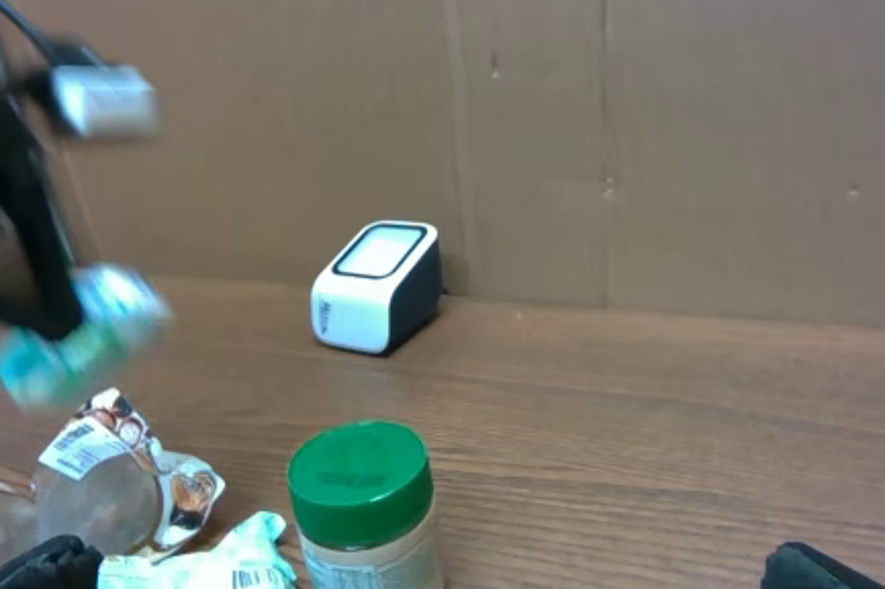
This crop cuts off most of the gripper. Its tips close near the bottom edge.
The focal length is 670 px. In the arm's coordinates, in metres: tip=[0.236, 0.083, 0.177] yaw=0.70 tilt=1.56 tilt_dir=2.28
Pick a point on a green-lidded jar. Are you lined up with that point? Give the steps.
Green-lidded jar: pixel (358, 469)
Going straight down, the gripper lands: below the image
Gap right in the image ≈ -0.052 m
Gap up in the image ≈ 0.177 m
Image right, in the arm's axes = (cos(yaw), sin(yaw)) = (cos(0.70), sin(0.70)) = (0.765, 0.644)
Image up, in the arm's axes = (-sin(yaw), cos(yaw)) = (-0.644, 0.765)
Move = gap right × image right + gap up × image up = -0.052 × (0.765, 0.644) + 0.177 × (-0.644, 0.765) = (-0.154, 0.102) m
Target = tip + move = (0.236, 0.083) + (-0.154, 0.102) = (0.082, 0.185) m
Length of the move = √((-0.154)² + 0.102²) = 0.185 m
Lined up (within 0.02 m)? 0.185 ≥ 0.02, so no
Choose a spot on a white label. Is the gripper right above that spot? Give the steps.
White label: pixel (86, 444)
Going straight down, the gripper lands: below the image
Gap right in the image ≈ -0.240 m
Gap up in the image ≈ 0.268 m
Image right, in the arm's axes = (cos(yaw), sin(yaw)) = (cos(0.70), sin(0.70)) = (0.765, 0.644)
Image up, in the arm's axes = (-sin(yaw), cos(yaw)) = (-0.644, 0.765)
Move = gap right × image right + gap up × image up = -0.240 × (0.765, 0.644) + 0.268 × (-0.644, 0.765) = (-0.356, 0.050) m
Target = tip + move = (0.236, 0.083) + (-0.356, 0.050) = (-0.120, 0.133) m
Length of the move = √((-0.356)² + 0.050²) = 0.359 m
Lined up (within 0.02 m)? 0.359 ≥ 0.02, so no
